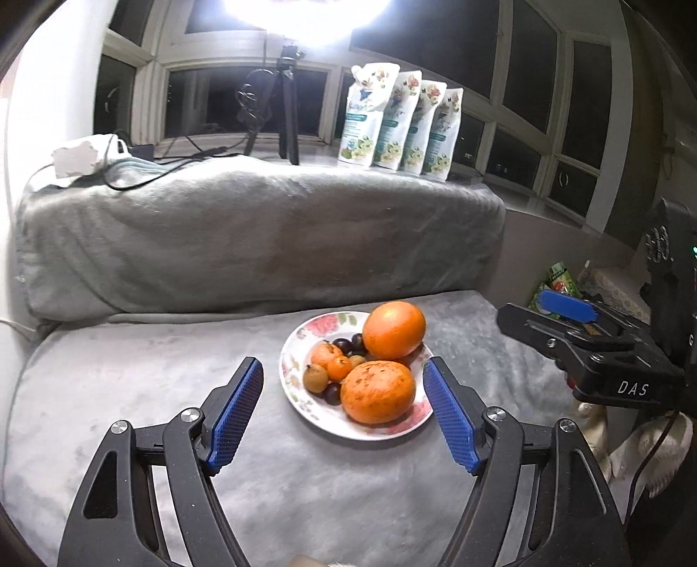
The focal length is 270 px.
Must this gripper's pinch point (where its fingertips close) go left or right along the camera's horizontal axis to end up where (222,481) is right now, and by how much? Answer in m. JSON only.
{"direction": "left", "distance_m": 0.107}

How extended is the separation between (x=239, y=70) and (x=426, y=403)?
3.809 feet

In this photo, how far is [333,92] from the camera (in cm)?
84.8

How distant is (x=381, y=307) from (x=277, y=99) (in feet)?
1.17

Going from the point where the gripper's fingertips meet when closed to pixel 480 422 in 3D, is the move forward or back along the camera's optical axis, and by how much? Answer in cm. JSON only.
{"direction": "back", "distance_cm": 5.9}

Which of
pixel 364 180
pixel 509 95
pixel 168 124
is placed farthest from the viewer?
pixel 509 95

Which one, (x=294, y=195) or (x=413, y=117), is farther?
(x=413, y=117)

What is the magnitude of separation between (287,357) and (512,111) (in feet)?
5.72

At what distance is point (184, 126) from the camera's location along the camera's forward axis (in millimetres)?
769

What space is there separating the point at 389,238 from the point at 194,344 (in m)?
0.31

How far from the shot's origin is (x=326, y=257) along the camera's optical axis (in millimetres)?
359

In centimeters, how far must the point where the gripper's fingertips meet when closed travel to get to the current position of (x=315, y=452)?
15.0

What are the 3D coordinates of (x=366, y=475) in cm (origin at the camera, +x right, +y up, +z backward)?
(2.1, -17.0, -20.3)

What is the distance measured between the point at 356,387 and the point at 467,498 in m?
0.17

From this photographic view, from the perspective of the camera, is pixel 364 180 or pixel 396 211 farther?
pixel 396 211

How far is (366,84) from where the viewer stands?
41.5 cm

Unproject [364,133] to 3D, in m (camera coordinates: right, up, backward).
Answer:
(0.041, 0.300, -0.451)

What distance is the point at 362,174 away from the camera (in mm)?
333

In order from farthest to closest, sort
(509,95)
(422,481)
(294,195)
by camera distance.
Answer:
(509,95), (294,195), (422,481)

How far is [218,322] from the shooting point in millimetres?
341

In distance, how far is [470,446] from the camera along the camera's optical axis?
0.07 meters

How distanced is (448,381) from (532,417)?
291 mm

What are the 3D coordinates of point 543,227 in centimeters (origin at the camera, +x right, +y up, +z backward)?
(50.3, 15.6, -52.0)

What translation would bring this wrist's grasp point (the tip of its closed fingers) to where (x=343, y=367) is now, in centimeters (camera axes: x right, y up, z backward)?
(0.0, -4.5, -13.9)

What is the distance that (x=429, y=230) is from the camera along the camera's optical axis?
1.320ft

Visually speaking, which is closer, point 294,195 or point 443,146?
point 294,195

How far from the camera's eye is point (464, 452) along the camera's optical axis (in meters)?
0.07
